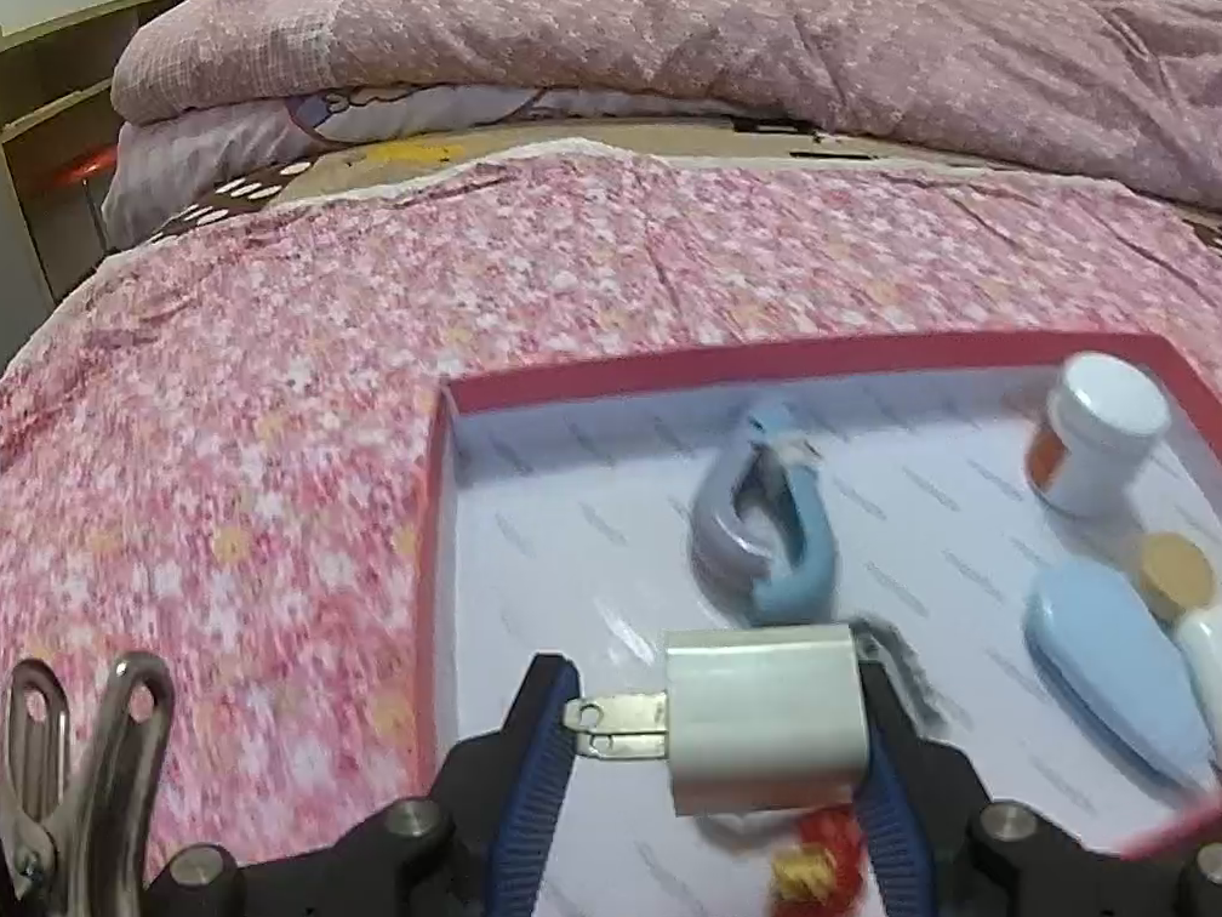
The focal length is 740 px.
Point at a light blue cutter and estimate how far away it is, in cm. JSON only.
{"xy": [782, 586], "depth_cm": 19.1}
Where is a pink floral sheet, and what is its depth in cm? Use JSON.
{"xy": [203, 465], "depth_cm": 22.5}
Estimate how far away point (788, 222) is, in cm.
40.9
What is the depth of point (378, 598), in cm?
19.8
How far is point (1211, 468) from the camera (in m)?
0.243
